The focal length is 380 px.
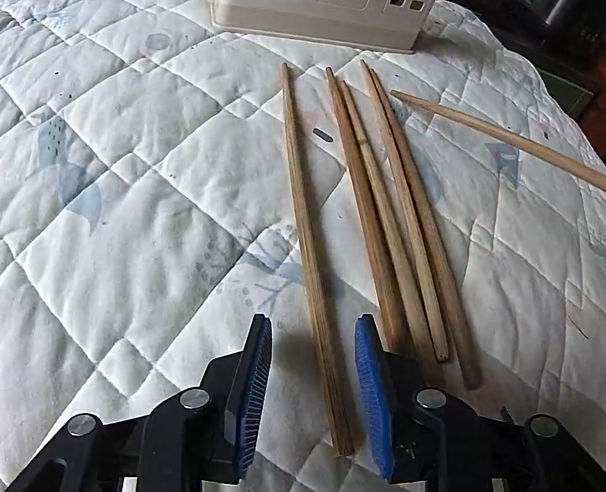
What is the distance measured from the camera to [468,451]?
2.41 inches

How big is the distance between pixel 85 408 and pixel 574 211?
34.7cm

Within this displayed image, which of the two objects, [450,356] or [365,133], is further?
[365,133]

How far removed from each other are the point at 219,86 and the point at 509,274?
209mm

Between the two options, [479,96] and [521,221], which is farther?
[479,96]

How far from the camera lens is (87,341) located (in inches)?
4.81

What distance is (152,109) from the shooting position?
0.641 ft

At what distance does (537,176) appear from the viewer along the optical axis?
26.7 cm

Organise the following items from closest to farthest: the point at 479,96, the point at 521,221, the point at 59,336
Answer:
the point at 59,336 → the point at 521,221 → the point at 479,96

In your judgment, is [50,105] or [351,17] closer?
[50,105]

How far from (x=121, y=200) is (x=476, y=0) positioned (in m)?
0.973

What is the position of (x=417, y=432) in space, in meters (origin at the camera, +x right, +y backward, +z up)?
(0.025, -0.074, -0.041)

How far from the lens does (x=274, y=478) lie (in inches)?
4.44

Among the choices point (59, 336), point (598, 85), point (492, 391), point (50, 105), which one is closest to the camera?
point (59, 336)

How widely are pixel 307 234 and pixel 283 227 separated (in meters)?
0.012

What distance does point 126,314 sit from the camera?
5.20 inches

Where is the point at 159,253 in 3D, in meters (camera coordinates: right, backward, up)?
(-0.059, -0.149, -0.003)

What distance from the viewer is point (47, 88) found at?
186 millimetres

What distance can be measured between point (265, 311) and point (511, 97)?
363mm

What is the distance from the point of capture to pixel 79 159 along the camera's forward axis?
164 mm

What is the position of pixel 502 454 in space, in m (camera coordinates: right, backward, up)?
(0.043, -0.065, -0.046)

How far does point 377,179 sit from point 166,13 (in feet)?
0.768

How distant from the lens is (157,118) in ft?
0.629
